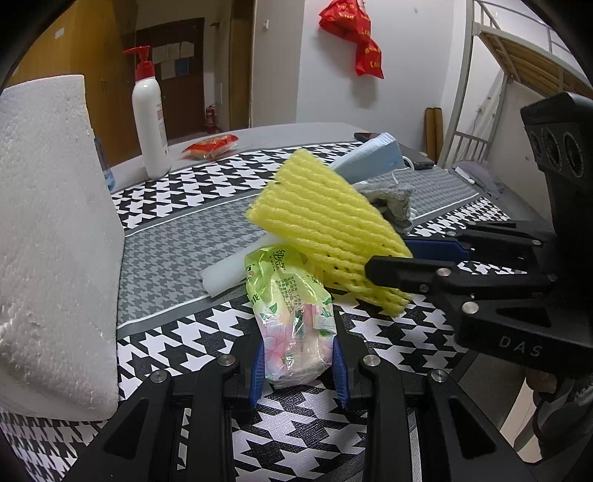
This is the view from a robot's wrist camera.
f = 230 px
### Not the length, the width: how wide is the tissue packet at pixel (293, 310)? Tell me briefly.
Looks like 3.7 cm.

